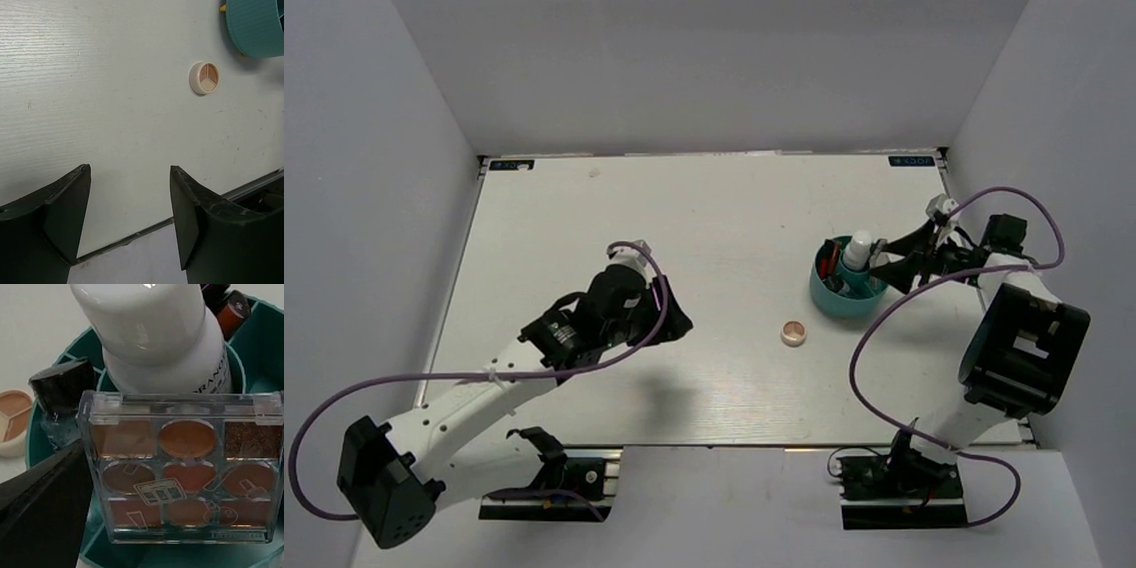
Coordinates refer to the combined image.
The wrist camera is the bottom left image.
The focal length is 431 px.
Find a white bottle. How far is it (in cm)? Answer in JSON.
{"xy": [144, 299], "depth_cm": 11.4}
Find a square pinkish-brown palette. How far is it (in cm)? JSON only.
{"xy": [185, 491], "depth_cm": 14.8}
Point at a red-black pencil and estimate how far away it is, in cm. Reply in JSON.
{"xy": [228, 308], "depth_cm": 20.3}
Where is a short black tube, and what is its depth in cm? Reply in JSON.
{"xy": [60, 394], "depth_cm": 19.6}
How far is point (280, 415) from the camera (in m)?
0.128
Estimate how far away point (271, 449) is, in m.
0.135
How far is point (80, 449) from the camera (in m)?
0.134
